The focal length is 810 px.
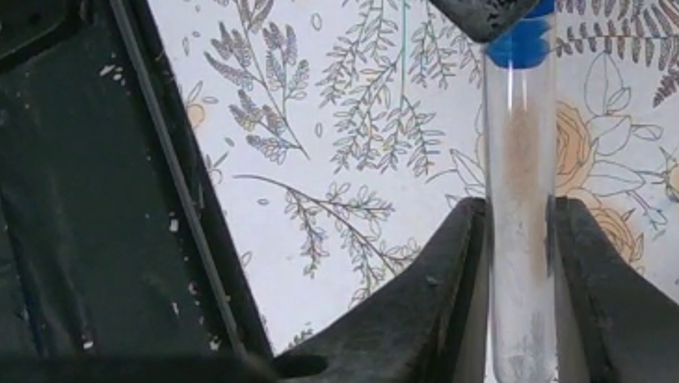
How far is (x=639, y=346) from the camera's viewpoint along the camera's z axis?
7.7 cm

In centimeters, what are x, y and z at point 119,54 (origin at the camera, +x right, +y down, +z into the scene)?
(-8.8, -5.8, 35.8)

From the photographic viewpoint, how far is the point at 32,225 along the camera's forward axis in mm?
343

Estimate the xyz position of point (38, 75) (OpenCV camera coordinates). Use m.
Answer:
(-0.122, -0.050, 0.367)

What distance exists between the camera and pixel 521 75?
5.06 inches

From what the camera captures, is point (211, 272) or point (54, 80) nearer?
point (211, 272)

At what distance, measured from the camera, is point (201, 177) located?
0.326 meters

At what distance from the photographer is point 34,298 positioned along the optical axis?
13.06 inches

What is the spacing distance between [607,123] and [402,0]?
0.320 ft

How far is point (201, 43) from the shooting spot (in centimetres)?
34.5

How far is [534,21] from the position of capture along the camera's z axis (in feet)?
0.402

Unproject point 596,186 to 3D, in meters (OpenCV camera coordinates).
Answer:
(0.088, -0.001, 0.267)

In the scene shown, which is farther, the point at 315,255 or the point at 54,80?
the point at 54,80

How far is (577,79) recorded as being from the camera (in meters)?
0.280

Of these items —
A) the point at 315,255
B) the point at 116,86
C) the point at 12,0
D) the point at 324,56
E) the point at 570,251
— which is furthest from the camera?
the point at 12,0

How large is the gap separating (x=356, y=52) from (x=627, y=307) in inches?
9.44

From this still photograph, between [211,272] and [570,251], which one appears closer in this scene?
[570,251]

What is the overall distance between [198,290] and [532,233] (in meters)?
0.194

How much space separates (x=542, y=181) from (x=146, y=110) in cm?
23.9

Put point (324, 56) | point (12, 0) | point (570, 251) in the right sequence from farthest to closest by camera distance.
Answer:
point (12, 0) → point (324, 56) → point (570, 251)

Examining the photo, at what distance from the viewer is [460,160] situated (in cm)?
28.8

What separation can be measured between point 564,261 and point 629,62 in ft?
0.614

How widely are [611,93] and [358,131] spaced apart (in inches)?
3.74
